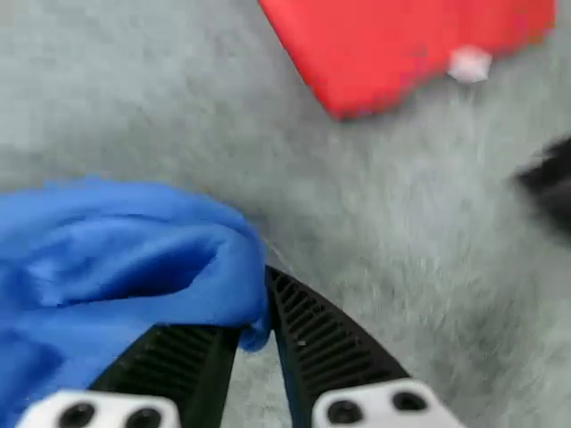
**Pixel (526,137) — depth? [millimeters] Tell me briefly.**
Depth: 243 mm.

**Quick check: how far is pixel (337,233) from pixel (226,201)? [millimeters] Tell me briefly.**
Best guess: 63 mm.

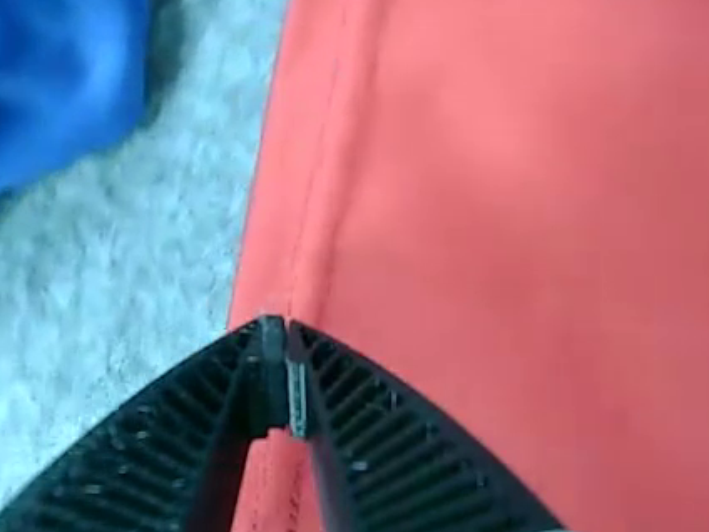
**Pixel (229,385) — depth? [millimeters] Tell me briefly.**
Depth: 111 mm.

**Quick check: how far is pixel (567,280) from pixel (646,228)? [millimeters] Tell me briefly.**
Best guess: 18 mm.

